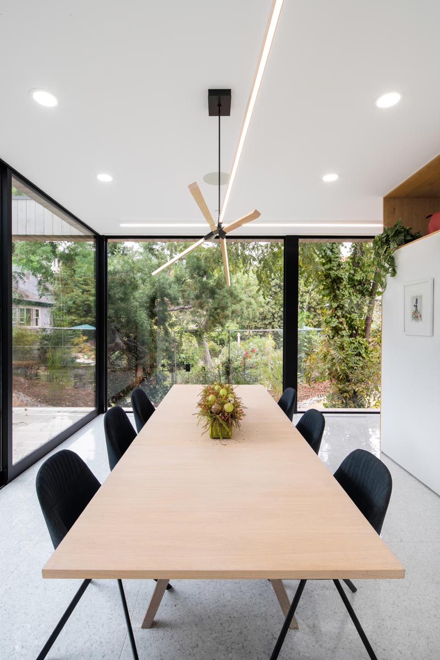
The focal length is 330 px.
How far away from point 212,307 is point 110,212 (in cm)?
191

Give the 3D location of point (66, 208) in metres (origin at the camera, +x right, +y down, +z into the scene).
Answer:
(-1.78, -1.41, 3.84)

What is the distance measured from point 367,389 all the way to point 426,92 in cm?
403

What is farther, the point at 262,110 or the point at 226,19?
the point at 262,110

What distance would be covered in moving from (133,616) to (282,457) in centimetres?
104

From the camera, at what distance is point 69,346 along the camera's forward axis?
411 centimetres

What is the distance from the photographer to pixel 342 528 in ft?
3.75

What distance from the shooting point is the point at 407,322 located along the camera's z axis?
316 centimetres

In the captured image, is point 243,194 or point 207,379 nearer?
point 243,194

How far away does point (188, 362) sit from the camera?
16.6ft

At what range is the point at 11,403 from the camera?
290 centimetres

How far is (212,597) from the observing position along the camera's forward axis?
172cm

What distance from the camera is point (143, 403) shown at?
306 cm

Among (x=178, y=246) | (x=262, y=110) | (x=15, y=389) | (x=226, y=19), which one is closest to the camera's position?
(x=226, y=19)

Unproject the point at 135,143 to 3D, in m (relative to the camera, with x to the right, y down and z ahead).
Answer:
(-0.62, -1.36, 2.42)

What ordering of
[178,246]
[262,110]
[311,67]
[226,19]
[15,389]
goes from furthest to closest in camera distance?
[178,246] → [15,389] → [262,110] → [311,67] → [226,19]

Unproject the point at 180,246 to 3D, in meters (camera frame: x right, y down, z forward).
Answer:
(-0.60, -1.26, 5.01)

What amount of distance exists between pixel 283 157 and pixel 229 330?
279cm

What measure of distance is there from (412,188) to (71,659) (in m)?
4.11

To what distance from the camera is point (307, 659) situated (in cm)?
140

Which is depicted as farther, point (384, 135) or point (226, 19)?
point (384, 135)

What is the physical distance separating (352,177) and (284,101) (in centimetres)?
133

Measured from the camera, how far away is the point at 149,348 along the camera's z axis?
507 centimetres
